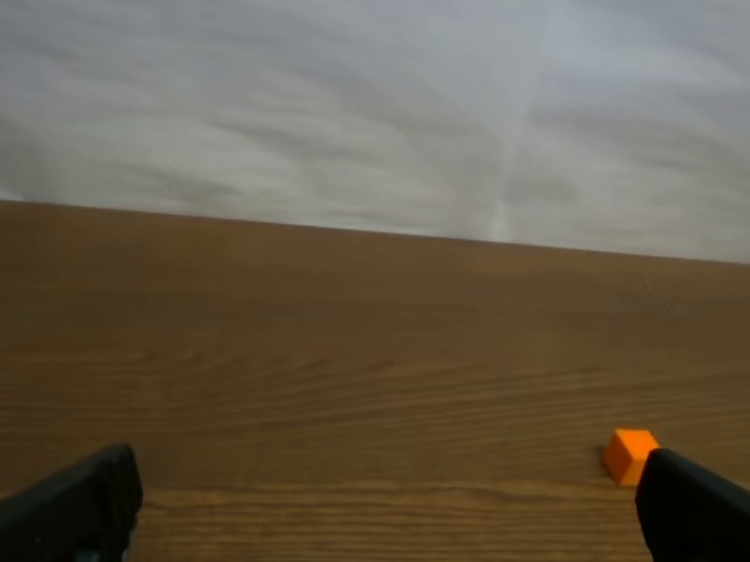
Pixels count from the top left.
Prompt: Robot, is the orange cube seen at x=629, y=455 under 30 inches from your finger tips? Answer yes or no.
Response: yes

